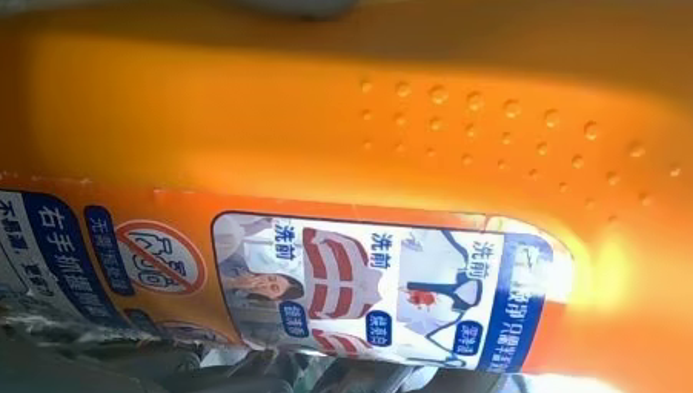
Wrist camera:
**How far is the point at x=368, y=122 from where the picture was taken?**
I'd estimate 9.8 centimetres.

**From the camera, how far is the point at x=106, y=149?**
I'd say 10.6 centimetres.

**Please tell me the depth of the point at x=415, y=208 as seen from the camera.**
The depth is 10.0 centimetres.

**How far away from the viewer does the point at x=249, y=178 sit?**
10.3 centimetres.

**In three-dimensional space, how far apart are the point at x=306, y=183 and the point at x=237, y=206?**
Roughly 1.2 centimetres in a straight line.

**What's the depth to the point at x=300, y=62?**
It's about 9.8 centimetres away.

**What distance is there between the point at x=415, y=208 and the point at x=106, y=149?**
Approximately 4.9 centimetres.

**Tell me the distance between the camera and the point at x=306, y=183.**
It's 10.2 centimetres away.

